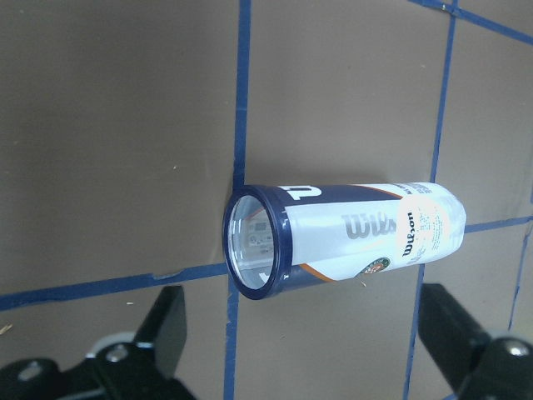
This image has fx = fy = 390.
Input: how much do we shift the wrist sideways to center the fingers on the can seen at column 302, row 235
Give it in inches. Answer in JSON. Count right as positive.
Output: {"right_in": 0.2}
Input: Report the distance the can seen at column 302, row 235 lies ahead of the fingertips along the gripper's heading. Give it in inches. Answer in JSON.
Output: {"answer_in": 3.4}
